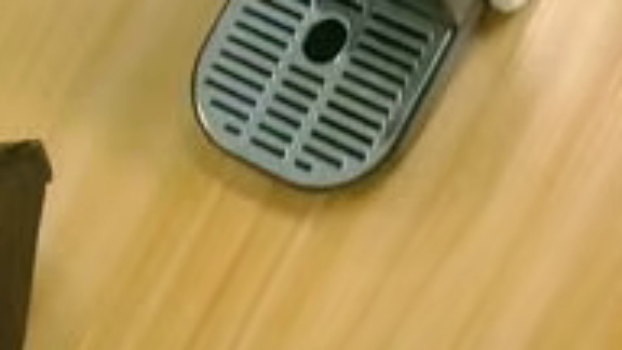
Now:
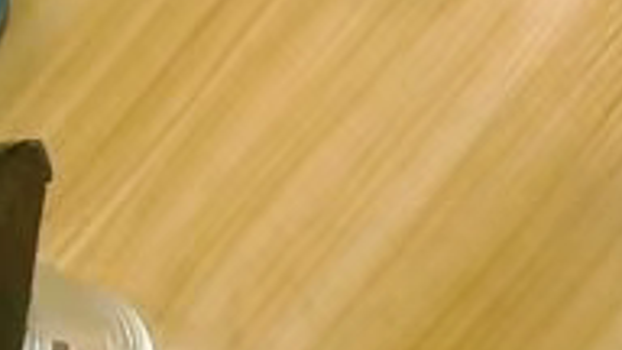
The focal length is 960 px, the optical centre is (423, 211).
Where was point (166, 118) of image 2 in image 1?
out of view
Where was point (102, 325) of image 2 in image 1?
out of view
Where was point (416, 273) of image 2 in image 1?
out of view
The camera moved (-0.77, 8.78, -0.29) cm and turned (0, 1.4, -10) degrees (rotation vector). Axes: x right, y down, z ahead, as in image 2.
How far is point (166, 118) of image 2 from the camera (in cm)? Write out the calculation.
Match in image 1: out of view, so can't triangulate
Depth by eye ≈ 35.4 cm
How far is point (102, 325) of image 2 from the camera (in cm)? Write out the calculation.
Match in image 1: out of view, so can't triangulate
Depth by eye ≈ 33.2 cm
